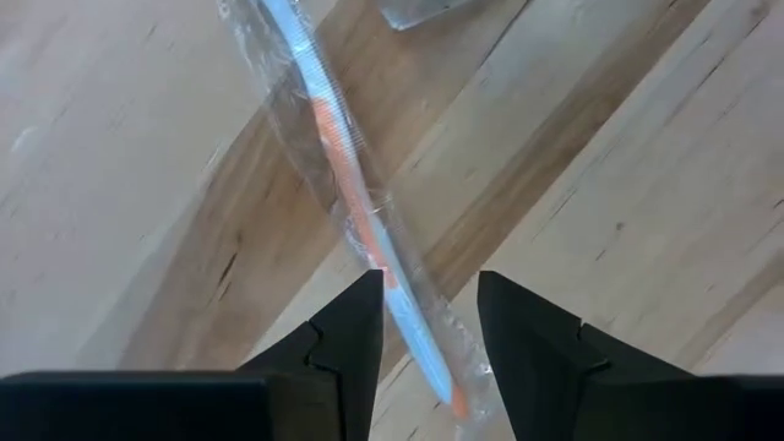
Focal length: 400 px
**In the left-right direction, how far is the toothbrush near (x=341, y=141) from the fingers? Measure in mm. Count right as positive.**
-27

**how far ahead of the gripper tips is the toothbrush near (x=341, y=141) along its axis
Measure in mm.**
27

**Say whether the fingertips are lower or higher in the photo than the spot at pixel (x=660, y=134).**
lower

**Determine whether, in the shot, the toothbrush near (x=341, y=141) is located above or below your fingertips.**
above

